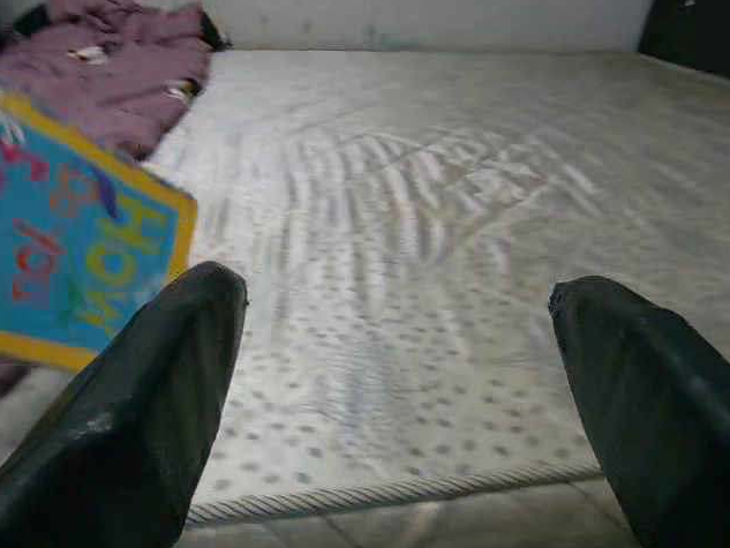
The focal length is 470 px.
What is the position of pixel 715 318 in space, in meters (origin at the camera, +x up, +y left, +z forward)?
(-0.039, -0.304, 0.407)

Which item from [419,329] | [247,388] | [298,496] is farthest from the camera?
[419,329]

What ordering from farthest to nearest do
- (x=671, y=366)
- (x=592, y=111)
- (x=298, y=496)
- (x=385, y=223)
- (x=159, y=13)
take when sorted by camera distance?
(x=159, y=13) → (x=592, y=111) → (x=385, y=223) → (x=298, y=496) → (x=671, y=366)

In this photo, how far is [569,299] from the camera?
0.10 metres

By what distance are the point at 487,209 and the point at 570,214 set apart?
0.10 m

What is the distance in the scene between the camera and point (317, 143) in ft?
2.38

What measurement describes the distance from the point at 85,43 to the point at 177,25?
223mm

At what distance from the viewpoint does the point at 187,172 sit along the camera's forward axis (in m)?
0.62

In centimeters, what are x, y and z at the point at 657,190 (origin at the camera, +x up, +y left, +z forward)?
(11.1, -39.1, 62.2)

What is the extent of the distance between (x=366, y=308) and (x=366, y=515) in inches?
6.92

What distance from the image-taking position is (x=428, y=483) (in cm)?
27.4

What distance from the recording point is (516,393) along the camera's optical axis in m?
0.33

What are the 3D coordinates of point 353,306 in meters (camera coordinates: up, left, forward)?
(-0.028, 0.010, 0.405)

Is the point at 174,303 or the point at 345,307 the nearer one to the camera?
the point at 174,303

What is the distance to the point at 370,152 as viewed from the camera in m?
0.70

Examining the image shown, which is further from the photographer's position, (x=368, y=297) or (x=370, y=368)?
(x=368, y=297)

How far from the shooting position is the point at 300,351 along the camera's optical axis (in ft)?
1.18

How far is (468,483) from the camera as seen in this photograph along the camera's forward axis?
0.28 m

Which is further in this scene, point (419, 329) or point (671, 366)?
point (419, 329)

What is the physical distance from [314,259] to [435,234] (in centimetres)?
13.7

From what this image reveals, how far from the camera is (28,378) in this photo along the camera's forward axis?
32.9 cm

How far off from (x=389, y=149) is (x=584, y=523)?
56.0 centimetres

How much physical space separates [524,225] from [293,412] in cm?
34.8
